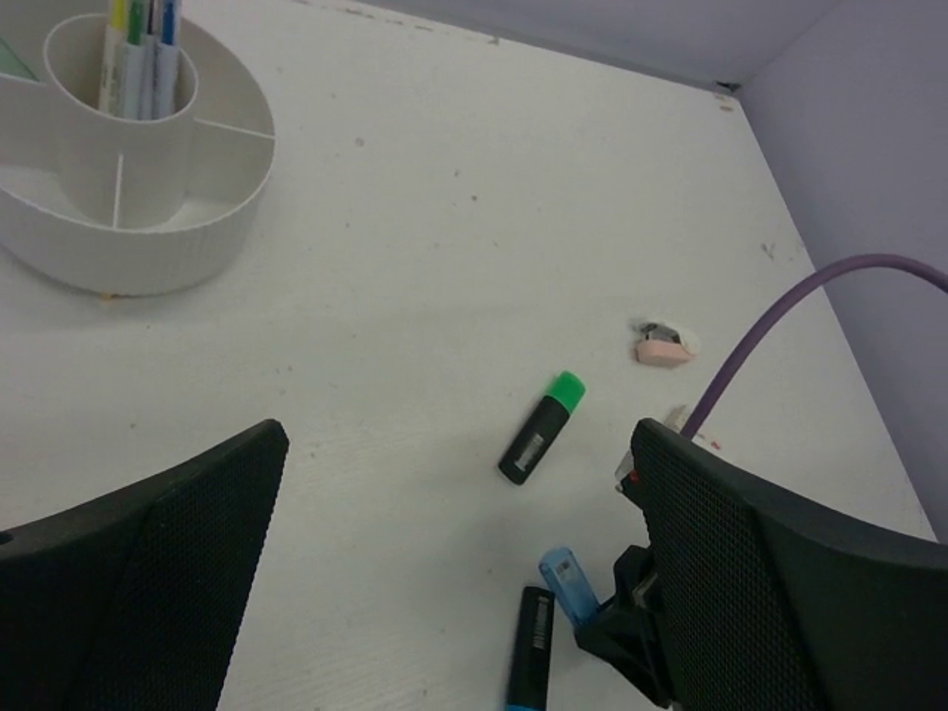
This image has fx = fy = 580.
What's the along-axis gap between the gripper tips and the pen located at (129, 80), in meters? 0.207 m.
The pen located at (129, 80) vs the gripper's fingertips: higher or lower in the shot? Higher.
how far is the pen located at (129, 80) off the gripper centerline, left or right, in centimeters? Left by 16.2 cm.
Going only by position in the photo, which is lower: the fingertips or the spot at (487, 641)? The spot at (487, 641).
